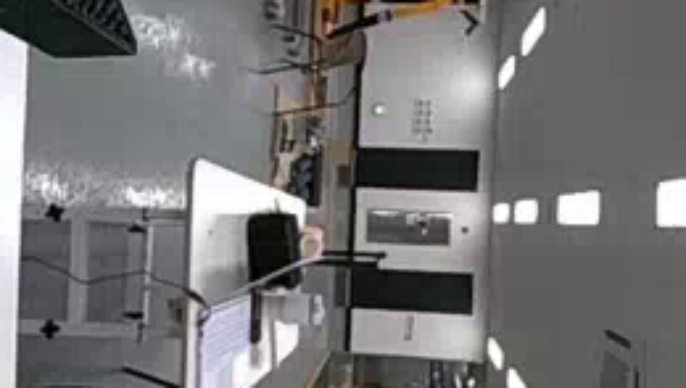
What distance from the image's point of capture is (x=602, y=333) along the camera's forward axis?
4.439 meters

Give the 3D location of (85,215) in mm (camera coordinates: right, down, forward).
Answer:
(-597, 50, 1323)

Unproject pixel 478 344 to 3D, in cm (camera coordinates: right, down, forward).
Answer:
(223.7, 248.5, 928.1)

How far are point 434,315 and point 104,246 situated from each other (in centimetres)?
790.9

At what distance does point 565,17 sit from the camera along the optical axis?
604.9cm

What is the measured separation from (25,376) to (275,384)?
12.739 feet

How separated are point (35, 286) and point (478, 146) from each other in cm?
806.0

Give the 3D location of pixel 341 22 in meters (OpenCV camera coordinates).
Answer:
(-0.015, -1.922, 6.505)

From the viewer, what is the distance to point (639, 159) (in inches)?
158.11

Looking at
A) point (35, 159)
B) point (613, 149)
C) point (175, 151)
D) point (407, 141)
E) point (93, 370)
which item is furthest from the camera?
point (407, 141)

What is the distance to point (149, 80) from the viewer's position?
2.527 meters

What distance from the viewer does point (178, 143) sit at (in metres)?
2.863

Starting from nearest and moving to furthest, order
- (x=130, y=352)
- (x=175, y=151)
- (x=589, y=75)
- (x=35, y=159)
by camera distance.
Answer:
1. (x=35, y=159)
2. (x=130, y=352)
3. (x=175, y=151)
4. (x=589, y=75)

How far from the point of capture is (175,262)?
2.743m

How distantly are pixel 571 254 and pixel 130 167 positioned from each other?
4336mm

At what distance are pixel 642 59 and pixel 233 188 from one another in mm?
3669

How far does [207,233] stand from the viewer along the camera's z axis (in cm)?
126.2

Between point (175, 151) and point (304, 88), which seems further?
point (304, 88)

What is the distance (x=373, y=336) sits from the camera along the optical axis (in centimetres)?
954.6

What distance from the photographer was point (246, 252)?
5.087 ft

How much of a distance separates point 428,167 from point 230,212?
813.7 cm

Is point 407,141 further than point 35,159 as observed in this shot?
Yes

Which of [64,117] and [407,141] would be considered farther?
[407,141]
